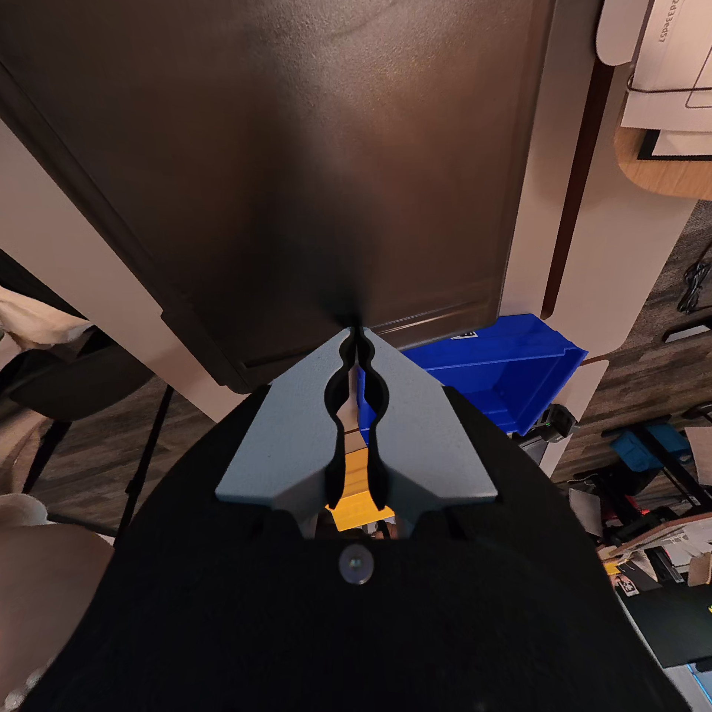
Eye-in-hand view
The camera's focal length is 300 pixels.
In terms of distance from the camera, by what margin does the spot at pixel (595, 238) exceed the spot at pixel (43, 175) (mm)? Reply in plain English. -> About 133 mm further away.
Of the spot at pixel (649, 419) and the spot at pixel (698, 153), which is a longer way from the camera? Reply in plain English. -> That would be the spot at pixel (649, 419).
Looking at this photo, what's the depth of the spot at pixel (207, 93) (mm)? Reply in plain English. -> Estimated at 85 mm.
